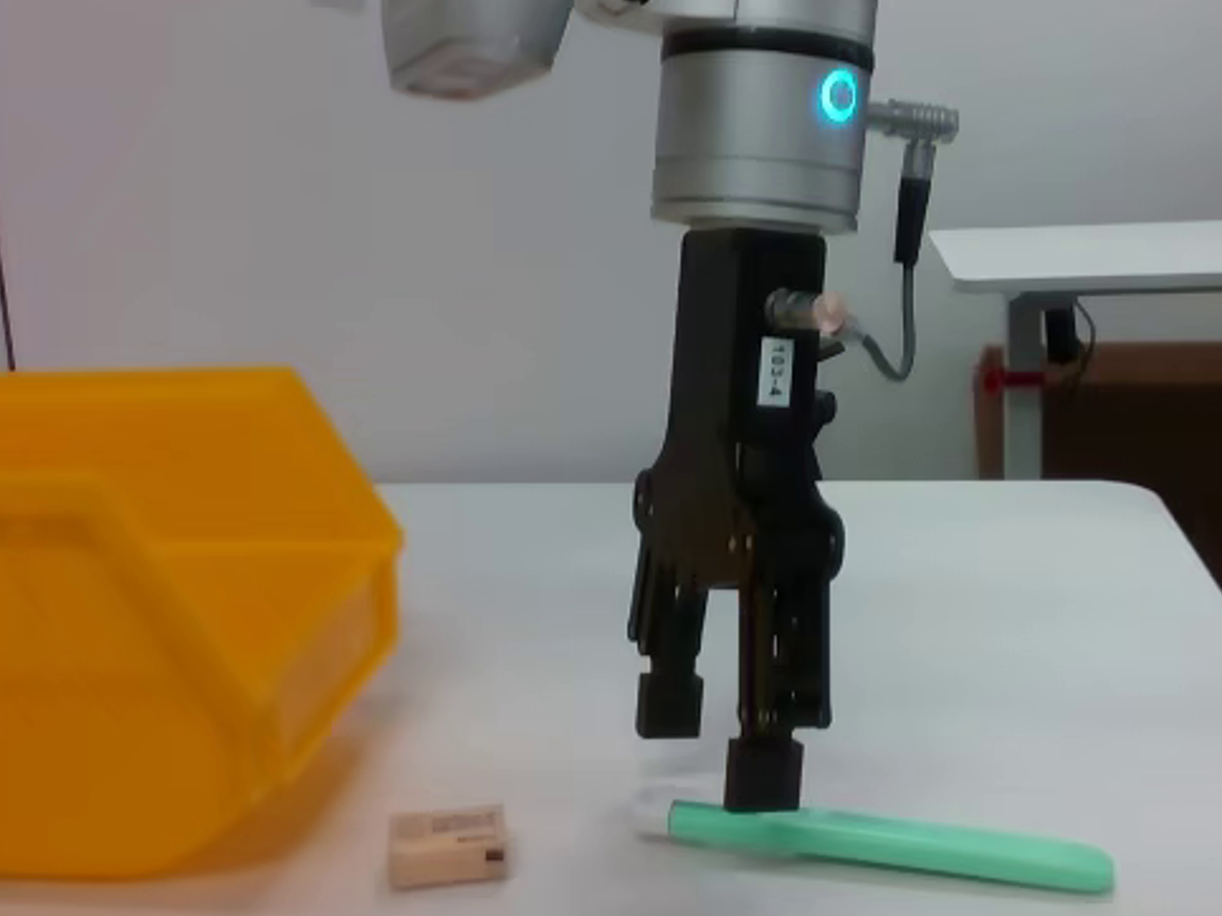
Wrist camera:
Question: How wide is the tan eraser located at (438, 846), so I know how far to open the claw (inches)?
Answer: 0.8

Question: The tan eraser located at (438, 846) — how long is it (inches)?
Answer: 1.2

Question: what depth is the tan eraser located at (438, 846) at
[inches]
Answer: 16.4

